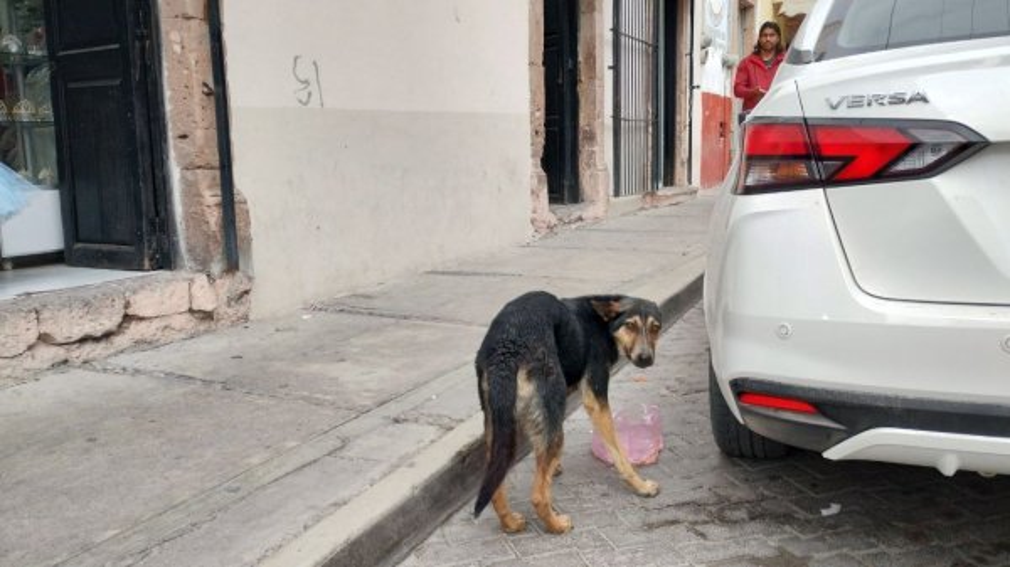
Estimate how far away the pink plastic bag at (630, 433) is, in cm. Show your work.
Edges: (591, 441), (664, 441)
True span ≈ 28.3 cm
Span in the image = 664 − 591 = 73 px
Focal length ≈ 850 px
Distance = focal length × true span / span in the image = 850 × 28.3 / 73 = 329.5 cm
